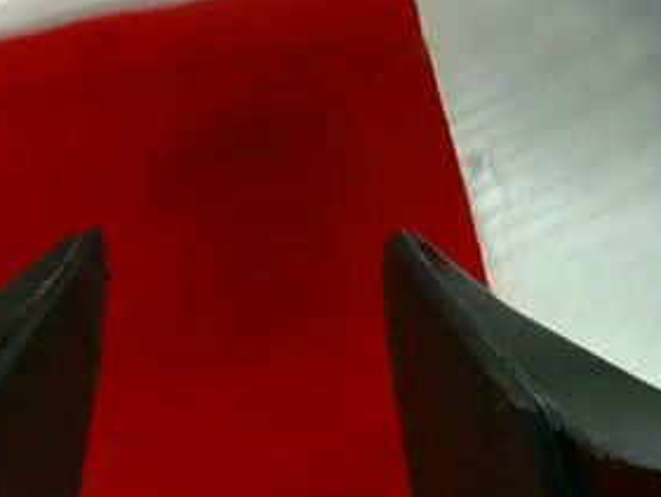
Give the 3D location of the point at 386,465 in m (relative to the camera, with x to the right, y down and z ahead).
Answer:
(0.011, 0.045, 0.202)

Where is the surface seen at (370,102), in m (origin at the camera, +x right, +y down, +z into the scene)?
(0.007, -0.027, 0.173)

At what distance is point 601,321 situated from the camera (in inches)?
7.72

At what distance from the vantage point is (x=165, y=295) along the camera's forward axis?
0.181 m

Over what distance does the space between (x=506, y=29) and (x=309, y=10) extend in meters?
0.037

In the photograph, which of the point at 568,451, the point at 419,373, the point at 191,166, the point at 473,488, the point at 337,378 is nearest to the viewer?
the point at 568,451

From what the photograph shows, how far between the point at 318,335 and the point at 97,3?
7.8 cm

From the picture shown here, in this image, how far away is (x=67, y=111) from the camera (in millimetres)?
165

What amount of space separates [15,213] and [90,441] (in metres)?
0.051

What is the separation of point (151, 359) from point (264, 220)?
0.036 metres

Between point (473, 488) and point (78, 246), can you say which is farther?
point (78, 246)

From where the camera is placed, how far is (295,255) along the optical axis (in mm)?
182

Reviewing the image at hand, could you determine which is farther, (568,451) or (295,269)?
(295,269)

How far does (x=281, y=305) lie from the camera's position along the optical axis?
0.607ft

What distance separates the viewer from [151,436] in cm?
19.2

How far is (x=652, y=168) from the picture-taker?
18.5cm

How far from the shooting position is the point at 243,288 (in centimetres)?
18.3

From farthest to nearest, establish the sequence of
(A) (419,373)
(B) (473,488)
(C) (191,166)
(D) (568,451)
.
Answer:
(C) (191,166), (A) (419,373), (B) (473,488), (D) (568,451)

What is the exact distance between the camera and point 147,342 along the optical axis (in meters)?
0.184

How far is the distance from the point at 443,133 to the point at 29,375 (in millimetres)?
101

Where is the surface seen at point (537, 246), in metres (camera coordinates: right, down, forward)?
(0.041, -0.001, 0.188)

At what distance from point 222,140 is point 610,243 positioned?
0.080m

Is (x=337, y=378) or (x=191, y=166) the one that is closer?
(x=191, y=166)
